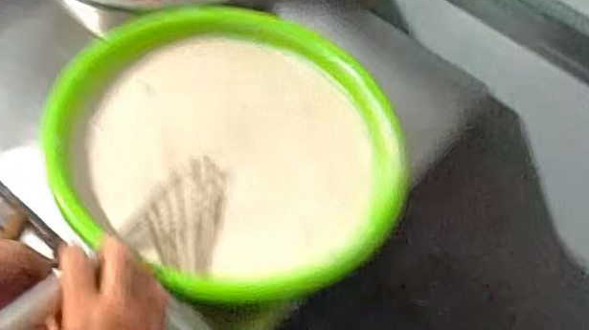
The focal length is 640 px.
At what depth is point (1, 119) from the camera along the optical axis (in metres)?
0.805

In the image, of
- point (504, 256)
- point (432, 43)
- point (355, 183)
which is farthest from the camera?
point (504, 256)

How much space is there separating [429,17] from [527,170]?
10.64 inches

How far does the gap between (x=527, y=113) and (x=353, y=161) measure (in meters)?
0.344

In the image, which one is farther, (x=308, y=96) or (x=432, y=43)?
(x=432, y=43)

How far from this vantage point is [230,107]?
739 millimetres

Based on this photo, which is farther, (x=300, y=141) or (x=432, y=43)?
(x=432, y=43)

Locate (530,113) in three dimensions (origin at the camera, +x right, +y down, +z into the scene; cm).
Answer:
(32.7, -7.2, 94.6)

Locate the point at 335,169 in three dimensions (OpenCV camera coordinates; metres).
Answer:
(0.045, 0.006, 0.730)

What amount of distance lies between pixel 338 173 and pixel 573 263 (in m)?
0.503

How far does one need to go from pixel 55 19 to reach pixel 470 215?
2.323 ft

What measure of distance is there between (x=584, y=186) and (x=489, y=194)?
0.128m

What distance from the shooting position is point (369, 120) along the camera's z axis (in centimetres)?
73.7

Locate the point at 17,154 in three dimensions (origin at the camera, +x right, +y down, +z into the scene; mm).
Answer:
(-351, -14, 771)

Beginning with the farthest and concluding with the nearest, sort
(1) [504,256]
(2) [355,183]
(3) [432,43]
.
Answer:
(1) [504,256], (3) [432,43], (2) [355,183]

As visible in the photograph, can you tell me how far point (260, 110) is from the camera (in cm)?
74.1

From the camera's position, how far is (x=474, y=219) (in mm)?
1052

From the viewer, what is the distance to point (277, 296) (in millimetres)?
579

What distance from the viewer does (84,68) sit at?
745 millimetres

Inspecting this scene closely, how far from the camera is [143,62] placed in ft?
2.398

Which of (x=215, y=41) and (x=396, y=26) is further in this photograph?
(x=396, y=26)

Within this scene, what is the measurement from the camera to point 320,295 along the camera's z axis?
3.645ft
